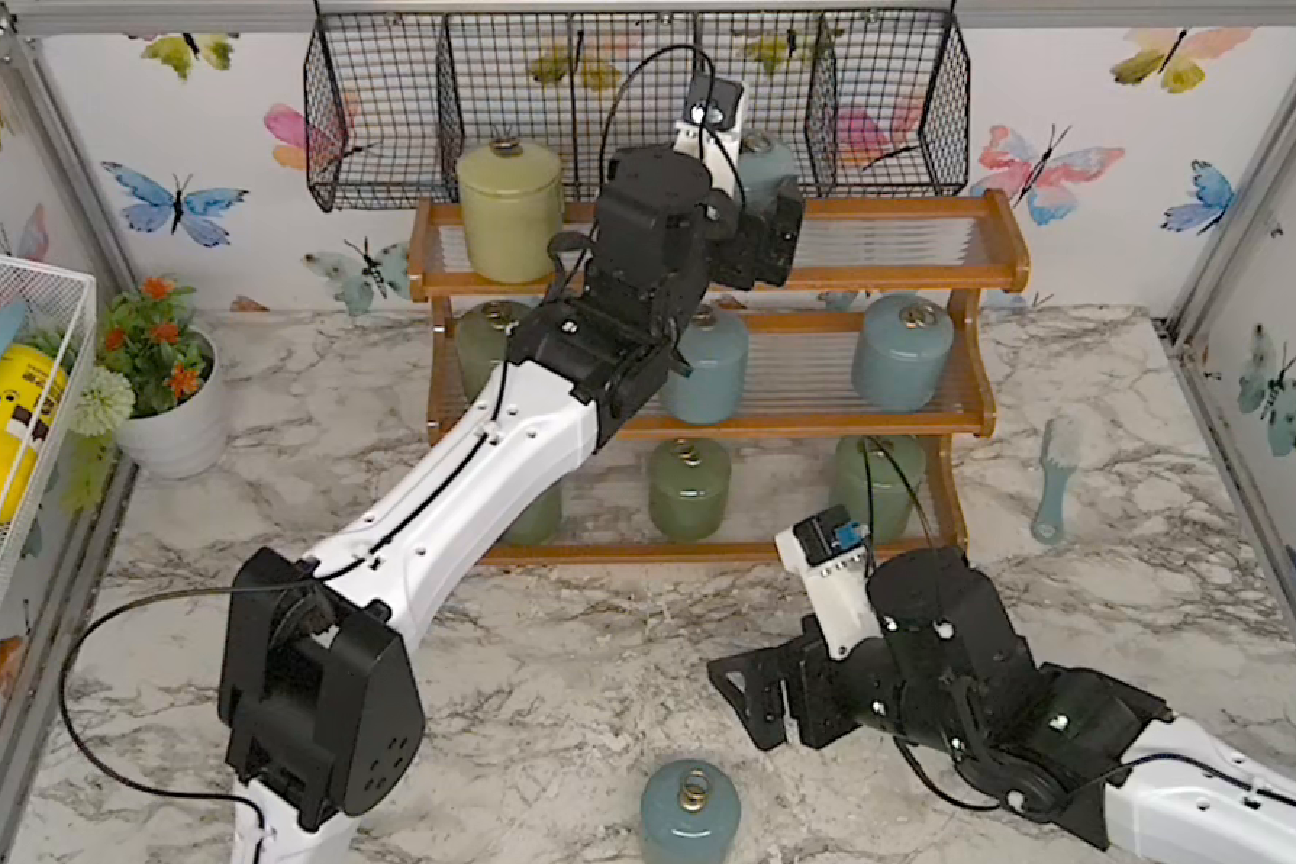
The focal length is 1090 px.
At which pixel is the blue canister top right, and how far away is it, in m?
(689, 813), 0.805 m
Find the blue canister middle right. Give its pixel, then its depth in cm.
(900, 348), 91.6 cm
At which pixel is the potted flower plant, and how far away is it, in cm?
(154, 395), 103.3 cm
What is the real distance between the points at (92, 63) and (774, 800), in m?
0.902
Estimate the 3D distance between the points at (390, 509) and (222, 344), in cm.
75.4
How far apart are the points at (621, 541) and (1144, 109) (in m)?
0.645
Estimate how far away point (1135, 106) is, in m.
1.038
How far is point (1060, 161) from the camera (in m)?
1.112
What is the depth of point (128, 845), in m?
0.877
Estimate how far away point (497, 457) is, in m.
0.587
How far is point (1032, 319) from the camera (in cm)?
125.4
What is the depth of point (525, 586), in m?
1.028
